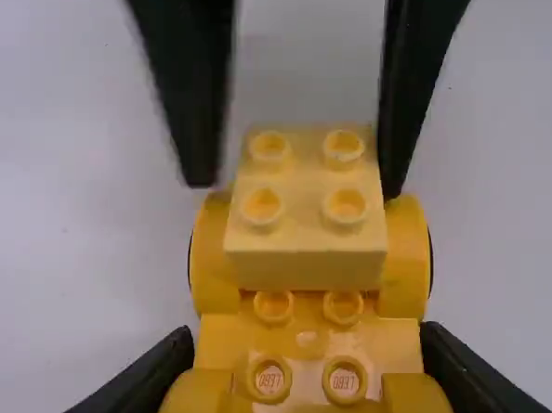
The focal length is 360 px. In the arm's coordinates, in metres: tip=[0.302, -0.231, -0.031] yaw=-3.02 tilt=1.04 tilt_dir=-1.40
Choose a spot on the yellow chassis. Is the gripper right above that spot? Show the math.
Yellow chassis: pixel (307, 344)
Where the gripper would land: (307, 344)
Gap right in the picture ≈ 0.001 m
Gap up in the picture ≈ -0.003 m
Picture right, in the arm's axes = (cos(yaw), sin(yaw)) = (cos(-3.02), sin(-3.02)) = (-0.993, -0.121)
Picture up, in the arm's axes = (-sin(yaw), cos(yaw)) = (0.121, -0.993)
Move = gap right × picture right + gap up × picture up = 0.001 × (-0.993, -0.121) + (-0.003) × (0.121, -0.993) = (-0.001, 0.003) m
Target = tip + move = (0.302, -0.231) + (-0.001, 0.003) = (0.301, -0.228) m
Length of the move = √((-0.001)² + 0.003²) = 0.003 m
Lined up (within 0.02 m)? 0.003 < 0.02, so yes
